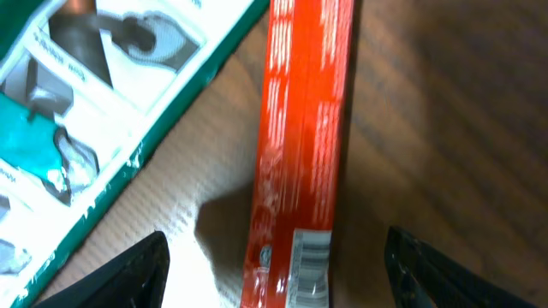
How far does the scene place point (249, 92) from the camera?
109 mm

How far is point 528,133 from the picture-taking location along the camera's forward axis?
0.094 metres

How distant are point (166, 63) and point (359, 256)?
101 millimetres

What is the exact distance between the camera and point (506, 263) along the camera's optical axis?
0.094 meters

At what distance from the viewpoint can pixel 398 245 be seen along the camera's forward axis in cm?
8.6

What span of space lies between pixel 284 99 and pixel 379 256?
0.066 meters

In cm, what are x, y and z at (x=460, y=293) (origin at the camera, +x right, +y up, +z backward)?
(4.0, -3.0, -5.9)

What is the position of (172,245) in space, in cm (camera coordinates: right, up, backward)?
(-4.0, -3.7, -11.2)

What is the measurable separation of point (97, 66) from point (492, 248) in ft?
0.513

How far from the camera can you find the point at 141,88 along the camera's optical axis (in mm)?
105

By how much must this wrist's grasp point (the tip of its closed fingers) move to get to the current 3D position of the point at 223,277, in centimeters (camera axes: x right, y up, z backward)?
(-1.9, -1.4, -1.4)

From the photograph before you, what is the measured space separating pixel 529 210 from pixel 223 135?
11.1cm

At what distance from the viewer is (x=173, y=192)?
112mm

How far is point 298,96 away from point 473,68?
6.3 centimetres

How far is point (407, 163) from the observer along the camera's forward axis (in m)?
0.100

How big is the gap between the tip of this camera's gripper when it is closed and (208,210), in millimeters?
31

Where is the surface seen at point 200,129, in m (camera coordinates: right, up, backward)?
(-0.028, 0.009, -0.111)

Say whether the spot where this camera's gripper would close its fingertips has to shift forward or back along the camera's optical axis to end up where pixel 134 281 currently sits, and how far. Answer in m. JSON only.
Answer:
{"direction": "back", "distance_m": 0.021}

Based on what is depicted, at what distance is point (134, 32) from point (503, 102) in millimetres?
134

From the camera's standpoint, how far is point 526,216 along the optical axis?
0.094 metres

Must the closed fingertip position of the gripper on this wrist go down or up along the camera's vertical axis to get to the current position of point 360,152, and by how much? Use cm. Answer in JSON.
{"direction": "up", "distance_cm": 3.5}

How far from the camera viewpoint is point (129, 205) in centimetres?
11.4
